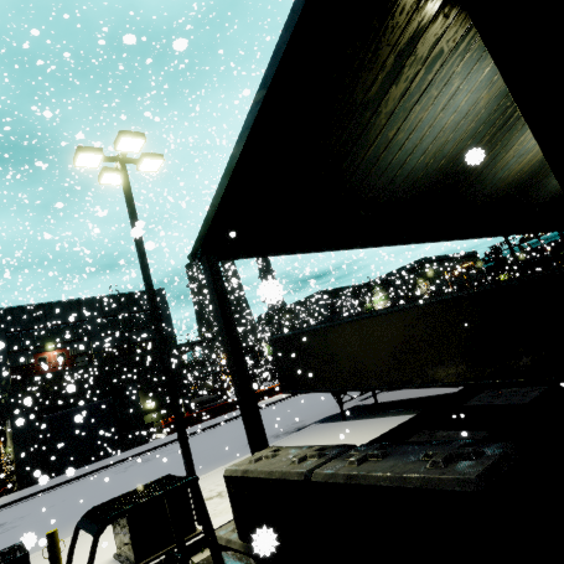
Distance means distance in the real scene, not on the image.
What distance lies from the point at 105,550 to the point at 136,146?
399 inches

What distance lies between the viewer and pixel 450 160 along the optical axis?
9.88 metres

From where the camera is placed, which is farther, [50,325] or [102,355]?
[102,355]

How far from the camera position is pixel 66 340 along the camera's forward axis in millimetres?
38166

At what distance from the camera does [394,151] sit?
27.4 feet

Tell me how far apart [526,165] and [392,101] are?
7907 mm

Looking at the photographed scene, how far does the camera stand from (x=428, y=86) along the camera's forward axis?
7.30m

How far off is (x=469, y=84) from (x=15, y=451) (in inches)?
1288

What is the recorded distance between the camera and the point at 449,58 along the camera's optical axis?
702 cm

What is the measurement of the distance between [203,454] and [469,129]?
61.2 feet

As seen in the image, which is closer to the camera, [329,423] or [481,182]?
[481,182]

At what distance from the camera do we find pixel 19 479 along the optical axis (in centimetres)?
2644

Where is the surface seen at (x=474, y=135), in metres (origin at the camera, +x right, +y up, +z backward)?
(4.59, 3.53, -9.55)

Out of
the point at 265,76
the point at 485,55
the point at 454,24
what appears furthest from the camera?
the point at 485,55

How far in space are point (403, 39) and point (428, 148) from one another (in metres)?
3.21

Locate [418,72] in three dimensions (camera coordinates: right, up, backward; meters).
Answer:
(2.38, 3.69, -6.88)

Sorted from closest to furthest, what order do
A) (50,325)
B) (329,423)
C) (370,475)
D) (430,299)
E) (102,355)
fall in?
1. (370,475)
2. (430,299)
3. (329,423)
4. (50,325)
5. (102,355)

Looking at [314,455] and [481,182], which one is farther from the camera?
[481,182]

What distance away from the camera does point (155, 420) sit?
134 ft

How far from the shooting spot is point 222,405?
36947 millimetres

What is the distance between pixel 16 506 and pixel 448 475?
2683 centimetres

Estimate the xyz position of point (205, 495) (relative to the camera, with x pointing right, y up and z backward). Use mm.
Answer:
(-2249, -6140, -11749)

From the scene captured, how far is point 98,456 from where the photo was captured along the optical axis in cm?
3008
